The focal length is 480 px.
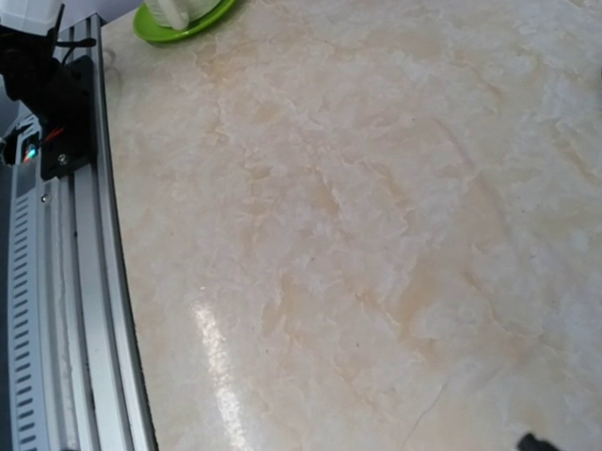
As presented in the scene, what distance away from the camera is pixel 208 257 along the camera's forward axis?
0.387 metres

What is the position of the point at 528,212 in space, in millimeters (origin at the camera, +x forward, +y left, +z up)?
(332, -170, 10)

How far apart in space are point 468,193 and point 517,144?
0.062 metres

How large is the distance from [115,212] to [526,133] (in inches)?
14.75

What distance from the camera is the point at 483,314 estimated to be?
306mm

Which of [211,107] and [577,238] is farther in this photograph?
[211,107]

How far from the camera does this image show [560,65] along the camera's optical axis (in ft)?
1.276

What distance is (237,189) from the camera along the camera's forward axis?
414mm

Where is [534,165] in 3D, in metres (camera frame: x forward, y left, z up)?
(0.349, -0.185, 0.047)

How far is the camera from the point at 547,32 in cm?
41.2

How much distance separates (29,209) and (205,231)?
22.5cm

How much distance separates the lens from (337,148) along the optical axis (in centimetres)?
40.7

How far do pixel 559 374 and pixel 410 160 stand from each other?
0.647 feet

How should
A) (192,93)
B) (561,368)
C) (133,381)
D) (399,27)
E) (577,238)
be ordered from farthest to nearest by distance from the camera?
(192,93) > (399,27) > (133,381) > (577,238) > (561,368)

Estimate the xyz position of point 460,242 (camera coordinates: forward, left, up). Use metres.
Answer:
(0.336, -0.118, -0.012)

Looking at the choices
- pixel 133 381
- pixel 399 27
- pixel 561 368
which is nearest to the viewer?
pixel 561 368

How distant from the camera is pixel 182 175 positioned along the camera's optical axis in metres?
0.441

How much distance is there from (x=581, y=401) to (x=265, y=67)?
411 millimetres

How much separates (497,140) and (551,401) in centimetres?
20.6

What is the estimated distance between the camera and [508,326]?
298 millimetres

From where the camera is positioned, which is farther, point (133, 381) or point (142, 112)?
point (142, 112)

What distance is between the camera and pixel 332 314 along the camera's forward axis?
0.336m

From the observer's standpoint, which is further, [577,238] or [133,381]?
[133,381]
